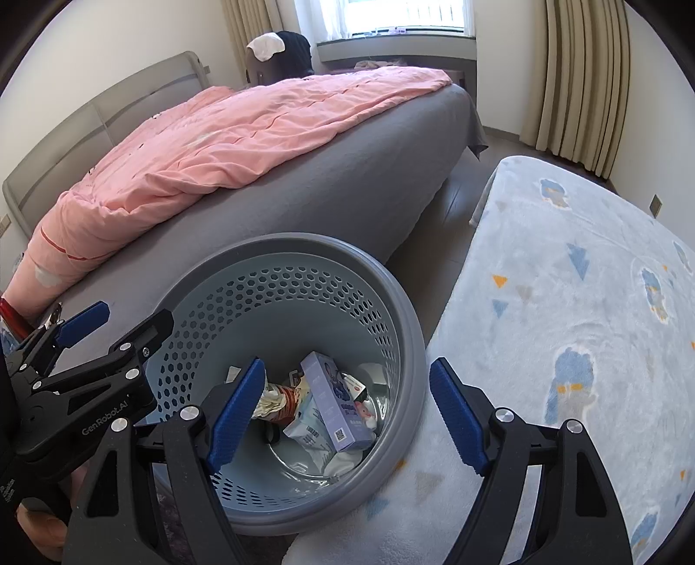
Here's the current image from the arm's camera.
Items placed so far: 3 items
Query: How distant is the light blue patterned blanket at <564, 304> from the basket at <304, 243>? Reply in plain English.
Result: The 3D distance between the basket at <304, 243> and the light blue patterned blanket at <564, 304> comes to 0.257 metres.
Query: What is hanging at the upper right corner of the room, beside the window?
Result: A beige curtain
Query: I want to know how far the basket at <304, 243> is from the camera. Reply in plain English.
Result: The camera depth at the basket at <304, 243> is 0.254 metres.
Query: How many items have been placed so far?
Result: 3 items
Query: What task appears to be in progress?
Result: Handling a container of discarded items
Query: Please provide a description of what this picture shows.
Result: The picture shows a bedroom viewed from above black gripper jaws with blue pads, with a grey perforated basket holding assorted items, a bed with a pink blanket, and a light blue patterned fabric surface on the right.
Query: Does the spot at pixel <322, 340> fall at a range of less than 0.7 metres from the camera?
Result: yes
